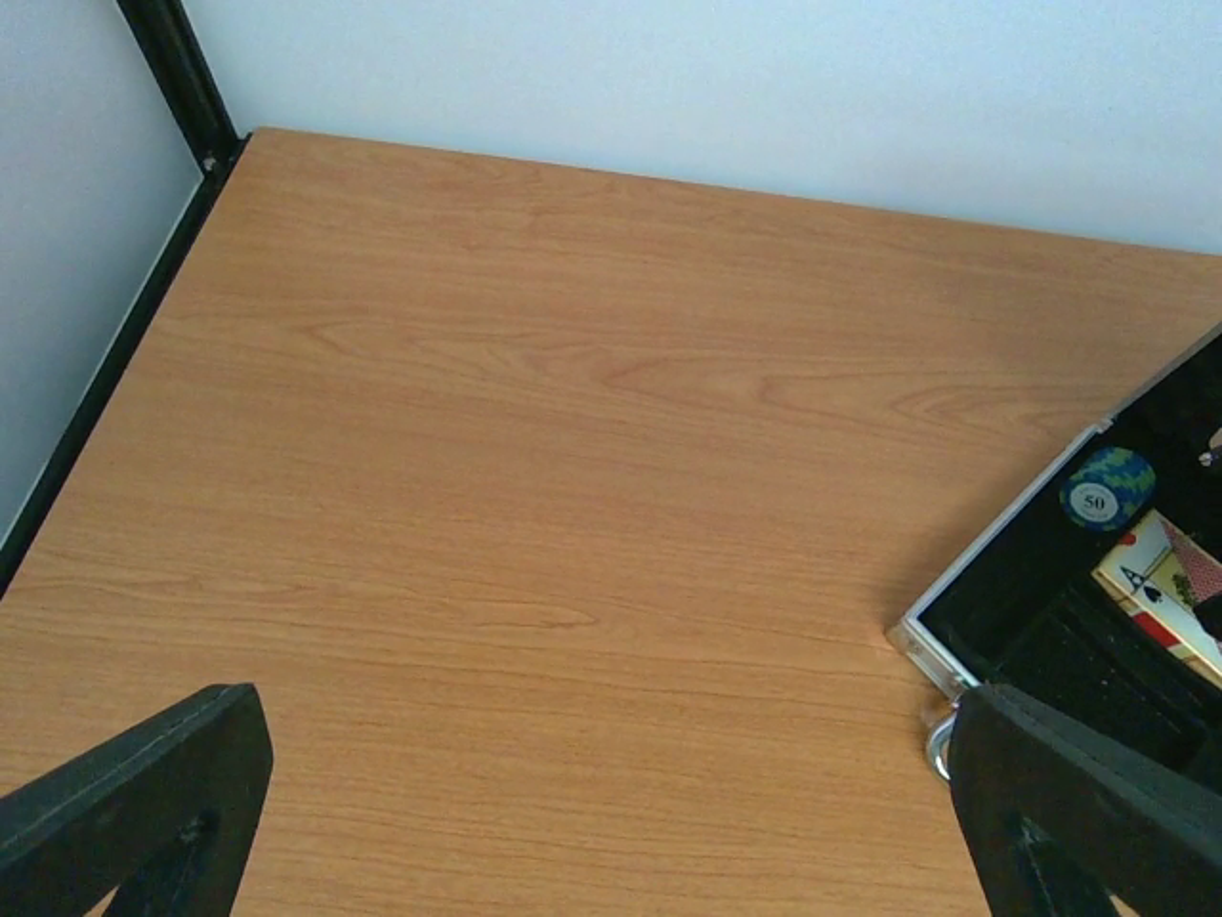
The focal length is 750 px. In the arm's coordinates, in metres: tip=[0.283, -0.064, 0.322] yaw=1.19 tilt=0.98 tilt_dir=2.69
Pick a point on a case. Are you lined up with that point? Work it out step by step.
Case: at (1020, 612)
Where the gripper would land if lowered straight down: (548, 860)
Error right in the picture ≈ 0.264 m
Error up in the picture ≈ 0.126 m
Picture right, in the arm's axes = (cos(yaw), sin(yaw)) = (cos(1.19), sin(1.19)) = (0.372, 0.928)
Picture up, in the arm's axes = (-sin(yaw), cos(yaw)) = (-0.928, 0.372)
Move = error right · picture right + error up · picture up = 0.264 · (0.372, 0.928) + 0.126 · (-0.928, 0.372) = (-0.019, 0.292) m
Goal = tip + move = (0.283, -0.064) + (-0.019, 0.292) = (0.264, 0.228) m
Distance to move = √((-0.019)² + 0.292²) = 0.293 m
Lined up (within 0.02 m)? 0.293 ≥ 0.02, so no
